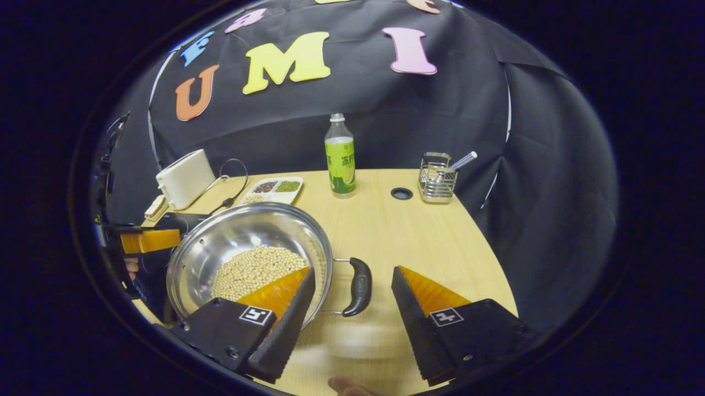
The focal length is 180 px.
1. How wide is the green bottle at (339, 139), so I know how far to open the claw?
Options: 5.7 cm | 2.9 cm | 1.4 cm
5.7 cm
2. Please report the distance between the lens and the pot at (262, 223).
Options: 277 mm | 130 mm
277 mm
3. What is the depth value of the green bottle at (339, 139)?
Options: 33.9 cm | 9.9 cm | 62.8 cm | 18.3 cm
33.9 cm
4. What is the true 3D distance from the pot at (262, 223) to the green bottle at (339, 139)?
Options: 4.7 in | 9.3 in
9.3 in
